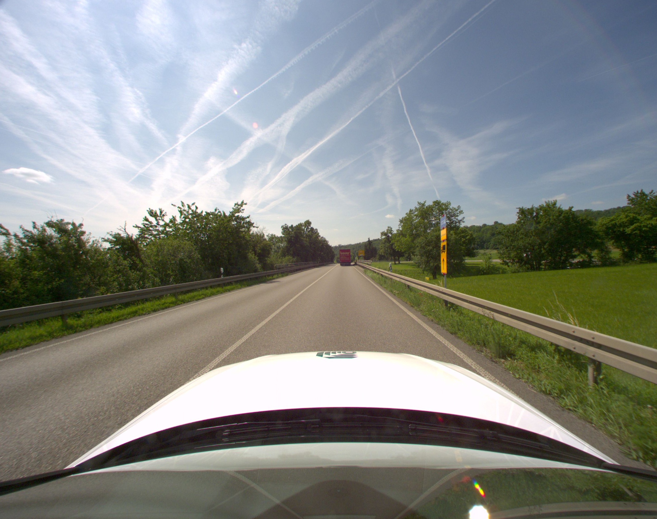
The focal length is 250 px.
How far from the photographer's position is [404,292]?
992 centimetres

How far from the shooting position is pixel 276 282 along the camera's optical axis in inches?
731

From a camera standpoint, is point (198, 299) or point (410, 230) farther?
point (410, 230)

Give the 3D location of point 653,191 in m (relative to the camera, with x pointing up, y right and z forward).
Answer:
(9.62, 46.68, 35.78)

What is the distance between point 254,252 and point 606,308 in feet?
91.5

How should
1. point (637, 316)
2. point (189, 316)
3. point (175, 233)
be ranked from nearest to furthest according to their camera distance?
point (189, 316) → point (637, 316) → point (175, 233)

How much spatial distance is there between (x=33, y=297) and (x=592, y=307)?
21730 mm

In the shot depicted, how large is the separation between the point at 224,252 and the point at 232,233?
1.84 m

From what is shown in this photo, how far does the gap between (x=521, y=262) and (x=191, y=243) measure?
1644 inches

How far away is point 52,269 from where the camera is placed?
826 centimetres

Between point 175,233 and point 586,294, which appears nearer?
point 586,294

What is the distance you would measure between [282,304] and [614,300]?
1668cm

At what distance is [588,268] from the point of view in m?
29.3

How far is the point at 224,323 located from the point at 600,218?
52353mm

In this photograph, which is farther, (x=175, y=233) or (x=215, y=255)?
(x=175, y=233)

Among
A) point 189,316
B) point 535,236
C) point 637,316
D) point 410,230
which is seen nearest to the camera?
point 189,316

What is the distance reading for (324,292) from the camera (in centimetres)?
1185

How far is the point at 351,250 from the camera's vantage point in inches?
2216

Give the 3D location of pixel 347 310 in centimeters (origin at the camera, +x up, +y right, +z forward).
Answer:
(-154, 44, 736)

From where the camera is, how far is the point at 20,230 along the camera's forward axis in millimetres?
7793

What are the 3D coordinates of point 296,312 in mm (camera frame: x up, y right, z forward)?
(-1573, -1080, 7254)

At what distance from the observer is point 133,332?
5.56 metres

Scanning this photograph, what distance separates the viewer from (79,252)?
9.50m
